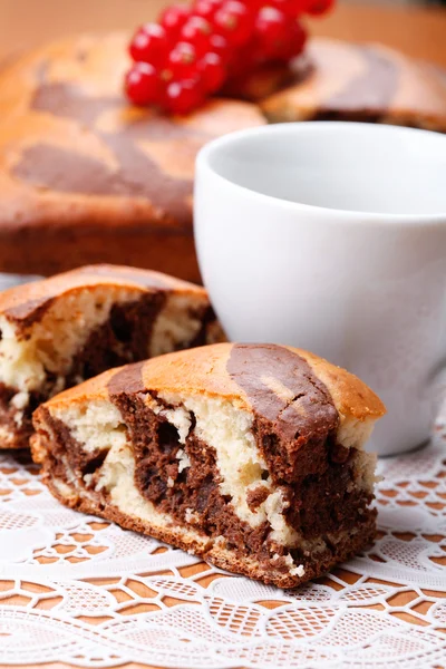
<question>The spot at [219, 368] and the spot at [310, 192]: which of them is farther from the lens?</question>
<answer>the spot at [310, 192]</answer>
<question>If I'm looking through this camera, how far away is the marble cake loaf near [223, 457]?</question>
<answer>0.343 m</answer>
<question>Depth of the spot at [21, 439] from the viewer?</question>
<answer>0.386 m</answer>
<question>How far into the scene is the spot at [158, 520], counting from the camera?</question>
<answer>0.357 m</answer>
